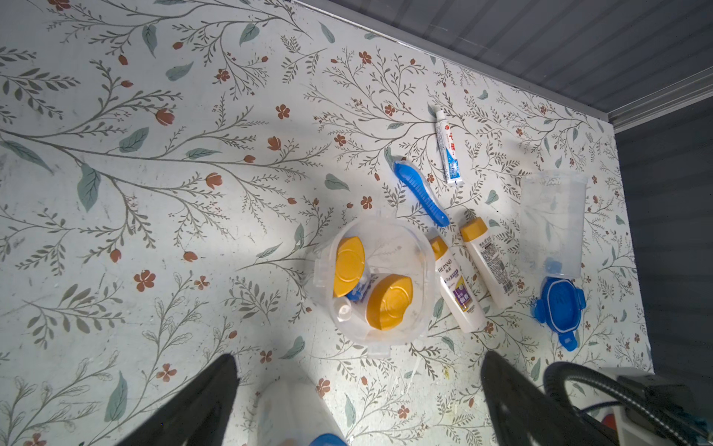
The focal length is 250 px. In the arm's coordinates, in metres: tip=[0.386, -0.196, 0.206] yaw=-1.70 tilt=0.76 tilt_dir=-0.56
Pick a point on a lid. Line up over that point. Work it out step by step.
Lid: pixel (392, 293)
Going straight down, the gripper lands at: (290, 310)
Error right in the image: about 0.054 m
Error up in the image: about 0.021 m
Image right, in the arm's axes = (cos(yaw), sin(yaw)) = (cos(-1.70), sin(-1.70)) = (-0.129, -0.992)
Image up, in the arm's axes = (-sin(yaw), cos(yaw)) = (0.992, -0.129)
Move = error right * image right + error up * image up = 0.054 * (-0.129, -0.992) + 0.021 * (0.992, -0.129) = (0.014, -0.056) m
New position = tip + move = (0.386, -0.196) + (0.014, -0.056) = (0.400, -0.252) m
Distance to move = sqrt(0.014^2 + (-0.056)^2) = 0.058 m
Already lined up (within 0.02 m)? 0.058 >= 0.02, so no
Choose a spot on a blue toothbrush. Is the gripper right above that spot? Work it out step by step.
Blue toothbrush: pixel (409, 175)
Going straight down, the gripper lands at: (290, 310)
Error right in the image: about 0.140 m
Error up in the image: about 0.154 m
Image right, in the arm's axes = (cos(yaw), sin(yaw)) = (cos(-1.70), sin(-1.70)) = (-0.129, -0.992)
Image up, in the arm's axes = (-sin(yaw), cos(yaw)) = (0.992, -0.129)
Move = error right * image right + error up * image up = 0.140 * (-0.129, -0.992) + 0.154 * (0.992, -0.129) = (0.135, -0.159) m
New position = tip + move = (0.386, -0.196) + (0.135, -0.159) = (0.521, -0.355) m
Distance to move = sqrt(0.135^2 + (-0.159)^2) = 0.209 m
Lined up (within 0.02 m)? 0.209 >= 0.02, so no
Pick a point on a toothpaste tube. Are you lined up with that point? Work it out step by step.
Toothpaste tube: pixel (444, 136)
Going straight down, the gripper lands at: (290, 310)
Error right in the image: about 0.201 m
Error up in the image: about 0.217 m
Image right, in the arm's axes = (cos(yaw), sin(yaw)) = (cos(-1.70), sin(-1.70)) = (-0.129, -0.992)
Image up, in the arm's axes = (-sin(yaw), cos(yaw)) = (0.992, -0.129)
Move = error right * image right + error up * image up = 0.201 * (-0.129, -0.992) + 0.217 * (0.992, -0.129) = (0.189, -0.227) m
New position = tip + move = (0.386, -0.196) + (0.189, -0.227) = (0.575, -0.423) m
Distance to move = sqrt(0.189^2 + (-0.227)^2) = 0.295 m
Lined up (within 0.02 m)? 0.295 >= 0.02, so no
